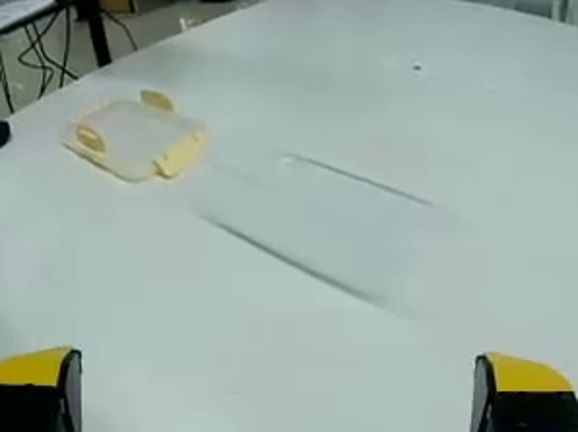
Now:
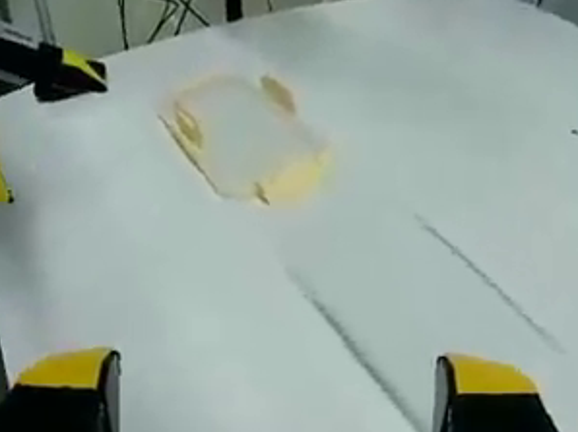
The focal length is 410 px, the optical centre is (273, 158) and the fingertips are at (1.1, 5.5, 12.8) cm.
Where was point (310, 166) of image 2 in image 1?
[191, 143]
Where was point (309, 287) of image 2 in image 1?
[218, 220]
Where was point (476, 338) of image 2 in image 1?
[377, 223]
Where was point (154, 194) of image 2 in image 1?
[74, 196]
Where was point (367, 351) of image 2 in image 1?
[286, 251]
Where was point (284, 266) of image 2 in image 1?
[193, 211]
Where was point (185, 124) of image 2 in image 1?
[88, 139]
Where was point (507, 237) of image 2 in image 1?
[380, 152]
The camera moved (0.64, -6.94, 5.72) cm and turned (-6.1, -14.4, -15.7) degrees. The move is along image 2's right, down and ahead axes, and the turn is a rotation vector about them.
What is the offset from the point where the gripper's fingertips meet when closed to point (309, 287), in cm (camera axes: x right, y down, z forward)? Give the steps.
Same point in image 1: (218, 220)
Lens distortion: small
With the camera's turn undone = (218, 220) rotated by (6.1, 14.4, 15.7) degrees = (312, 173)
Parallax in y = 173 - 287 = -114 px
Pixels from centre = 173 - 158 = 15 px
Depth = (focal length * move down - pixels from centre * move ahead) / parallax = (410 * (-6.94) - 15 * 5.72) / (-114) = (-2845.4 - 85.8) / (-114) = -2931.2 / (-114) = 25.7 cm
Right of the camera ~ 2.4 cm
Down from the camera ~ 8.5 cm
Offset = (right, down, depth) - fingertips = (2.4, 8.5, 25.7) - (1.1, 5.5, 12.8) = (1.3, 3.0, 12.9) cm
Between the fingers? no
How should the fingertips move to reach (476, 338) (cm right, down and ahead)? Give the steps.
Same point in image 1: (377, 223)
Lens distortion: too large to triangulate
Depth by eye ~ 21.4 cm
Right of the camera ~ 12.6 cm
Down from the camera ~ 11.2 cm
Offset = (right, down, depth) - fingertips = (12.6, 11.2, 21.4) - (1.1, 5.5, 12.8) = (11.5, 5.7, 8.6) cm
Between the fingers? no
